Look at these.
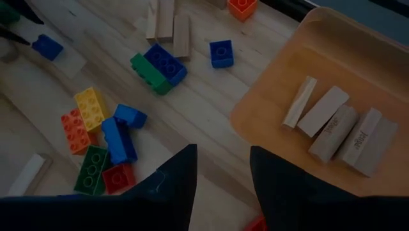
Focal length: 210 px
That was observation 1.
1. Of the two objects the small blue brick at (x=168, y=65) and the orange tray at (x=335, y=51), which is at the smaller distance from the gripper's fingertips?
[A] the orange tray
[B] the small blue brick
B
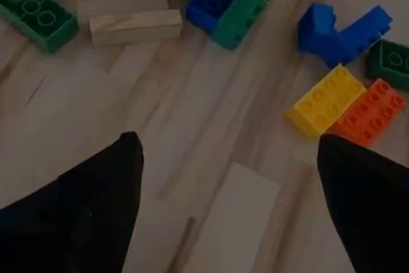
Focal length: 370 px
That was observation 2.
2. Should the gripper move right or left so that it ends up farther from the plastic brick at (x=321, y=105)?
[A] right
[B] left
B
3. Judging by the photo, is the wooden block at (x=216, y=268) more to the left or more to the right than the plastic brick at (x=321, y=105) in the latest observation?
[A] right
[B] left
B
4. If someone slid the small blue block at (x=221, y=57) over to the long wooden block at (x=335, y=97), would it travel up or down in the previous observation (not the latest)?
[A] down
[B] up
A
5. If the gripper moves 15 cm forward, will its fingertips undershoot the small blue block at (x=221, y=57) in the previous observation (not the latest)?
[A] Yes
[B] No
A
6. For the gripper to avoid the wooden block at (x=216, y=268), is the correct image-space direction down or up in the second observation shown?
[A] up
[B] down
A
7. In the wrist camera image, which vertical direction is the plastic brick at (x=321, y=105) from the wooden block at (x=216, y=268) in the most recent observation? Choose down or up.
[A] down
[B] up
B
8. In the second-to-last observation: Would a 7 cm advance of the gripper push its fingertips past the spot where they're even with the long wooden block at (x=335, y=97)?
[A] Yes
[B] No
B
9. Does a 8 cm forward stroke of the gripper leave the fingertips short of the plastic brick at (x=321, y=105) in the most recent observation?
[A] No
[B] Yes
B
